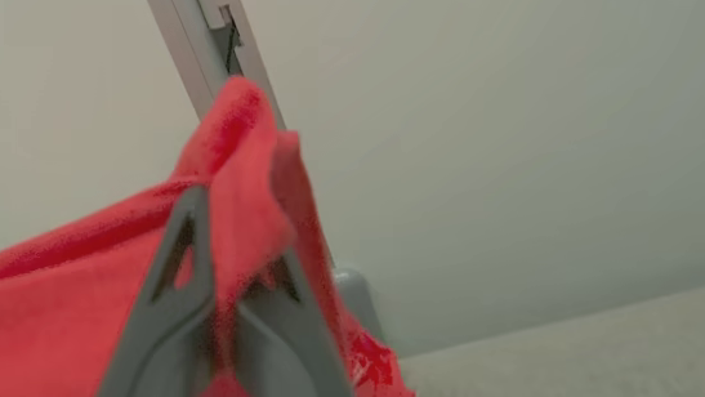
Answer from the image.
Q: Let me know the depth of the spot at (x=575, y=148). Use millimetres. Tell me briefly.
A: Roughly 559 millimeters.
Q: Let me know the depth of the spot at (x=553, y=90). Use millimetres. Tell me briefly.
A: Roughly 533 millimeters.
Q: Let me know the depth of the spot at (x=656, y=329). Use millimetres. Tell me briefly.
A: Roughly 309 millimeters.
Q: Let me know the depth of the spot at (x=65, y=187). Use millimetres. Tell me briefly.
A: Roughly 541 millimeters.
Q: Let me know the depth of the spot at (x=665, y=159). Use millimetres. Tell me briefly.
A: Roughly 568 millimeters.
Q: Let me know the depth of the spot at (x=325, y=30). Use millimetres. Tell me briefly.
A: Roughly 493 millimeters.
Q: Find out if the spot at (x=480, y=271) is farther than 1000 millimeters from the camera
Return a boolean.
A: False
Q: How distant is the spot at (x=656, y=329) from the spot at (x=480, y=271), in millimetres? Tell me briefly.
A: About 311 millimeters apart.
